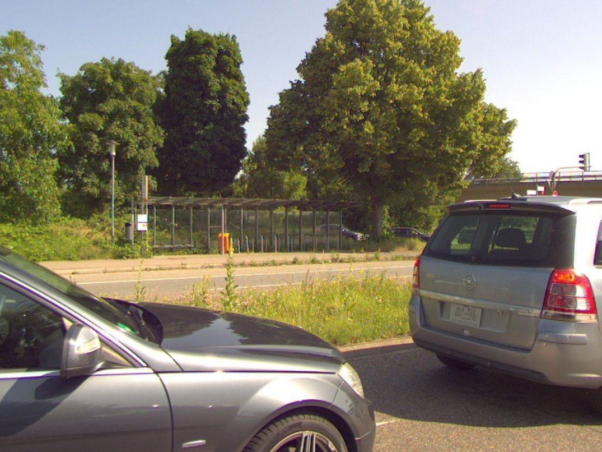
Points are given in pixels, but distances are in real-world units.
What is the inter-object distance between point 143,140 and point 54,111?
185 inches

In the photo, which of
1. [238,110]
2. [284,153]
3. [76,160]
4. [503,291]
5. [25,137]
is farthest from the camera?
[238,110]

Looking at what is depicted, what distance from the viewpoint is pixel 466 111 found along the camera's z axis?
29170 millimetres

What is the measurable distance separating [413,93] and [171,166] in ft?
64.3

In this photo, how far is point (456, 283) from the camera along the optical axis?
15.3ft

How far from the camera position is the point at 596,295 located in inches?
163

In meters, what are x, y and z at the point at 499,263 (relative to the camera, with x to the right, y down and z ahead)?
(1.51, 0.27, 4.37)

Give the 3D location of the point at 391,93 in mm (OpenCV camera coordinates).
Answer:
(4507, -6382, 28105)

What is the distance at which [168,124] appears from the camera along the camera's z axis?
118 feet

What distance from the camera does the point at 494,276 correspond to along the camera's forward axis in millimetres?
4358

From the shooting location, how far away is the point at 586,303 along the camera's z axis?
4146 millimetres

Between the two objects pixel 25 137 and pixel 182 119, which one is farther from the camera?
pixel 182 119

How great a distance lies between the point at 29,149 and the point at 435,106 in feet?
67.3

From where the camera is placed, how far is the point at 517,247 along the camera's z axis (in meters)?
4.44

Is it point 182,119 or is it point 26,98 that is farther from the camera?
point 182,119

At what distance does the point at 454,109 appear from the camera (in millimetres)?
29114

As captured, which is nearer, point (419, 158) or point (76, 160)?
point (76, 160)

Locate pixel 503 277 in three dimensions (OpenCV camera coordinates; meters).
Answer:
(1.53, 0.37, 4.35)

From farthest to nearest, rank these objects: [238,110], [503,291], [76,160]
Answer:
[238,110] → [76,160] → [503,291]

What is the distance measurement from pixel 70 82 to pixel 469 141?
20.9m

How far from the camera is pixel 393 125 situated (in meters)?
29.8

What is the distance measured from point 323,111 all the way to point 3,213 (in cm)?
1640

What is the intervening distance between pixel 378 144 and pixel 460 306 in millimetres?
24501
